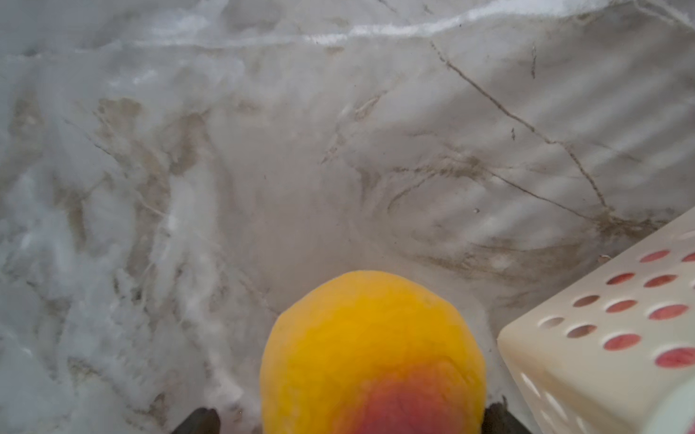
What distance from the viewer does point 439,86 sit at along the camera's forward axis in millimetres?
138

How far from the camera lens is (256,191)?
0.438 feet

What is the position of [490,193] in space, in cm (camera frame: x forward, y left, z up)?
(13.4, -6.0, 0.9)

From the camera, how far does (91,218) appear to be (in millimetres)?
132

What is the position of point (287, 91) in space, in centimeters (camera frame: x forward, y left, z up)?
(13.7, 2.5, 4.8)

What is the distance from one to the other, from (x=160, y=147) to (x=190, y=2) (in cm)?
5.9

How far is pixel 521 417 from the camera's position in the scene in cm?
12.4

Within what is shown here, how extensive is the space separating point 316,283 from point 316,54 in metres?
0.09

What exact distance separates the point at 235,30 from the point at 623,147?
17.0cm

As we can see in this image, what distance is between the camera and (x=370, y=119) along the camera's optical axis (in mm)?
136

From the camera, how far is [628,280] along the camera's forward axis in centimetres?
10.6

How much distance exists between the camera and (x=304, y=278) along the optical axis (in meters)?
0.13

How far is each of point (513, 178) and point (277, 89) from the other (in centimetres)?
10.5

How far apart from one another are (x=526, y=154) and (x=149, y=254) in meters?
0.16

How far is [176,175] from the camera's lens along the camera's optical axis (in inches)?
5.27

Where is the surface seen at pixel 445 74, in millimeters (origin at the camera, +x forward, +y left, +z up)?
(138, -41, 56)

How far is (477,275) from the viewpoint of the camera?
0.13 metres

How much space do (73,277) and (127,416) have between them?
58 millimetres
